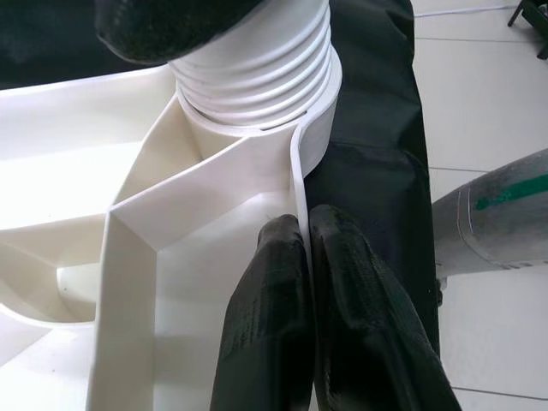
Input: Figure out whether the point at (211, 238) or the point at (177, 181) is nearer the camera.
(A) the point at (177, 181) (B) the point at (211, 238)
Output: (A) the point at (177, 181)
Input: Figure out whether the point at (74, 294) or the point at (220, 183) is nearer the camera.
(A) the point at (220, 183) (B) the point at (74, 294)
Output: (A) the point at (220, 183)
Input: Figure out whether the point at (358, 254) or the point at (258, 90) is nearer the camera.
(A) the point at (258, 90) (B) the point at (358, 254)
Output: (B) the point at (358, 254)
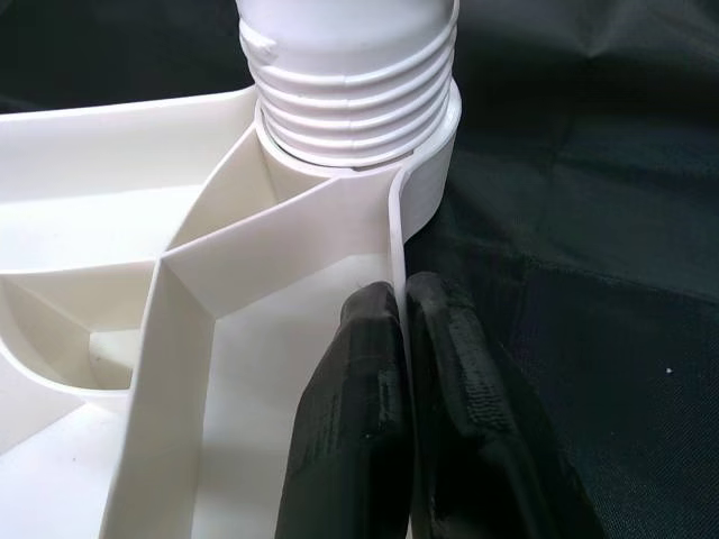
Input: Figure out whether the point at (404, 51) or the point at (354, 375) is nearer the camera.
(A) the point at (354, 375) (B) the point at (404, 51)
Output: (A) the point at (354, 375)
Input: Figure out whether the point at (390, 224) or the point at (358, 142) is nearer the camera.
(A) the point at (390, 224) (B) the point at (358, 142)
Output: (A) the point at (390, 224)
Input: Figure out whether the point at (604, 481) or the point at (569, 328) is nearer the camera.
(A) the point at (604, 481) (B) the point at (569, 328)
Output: (A) the point at (604, 481)
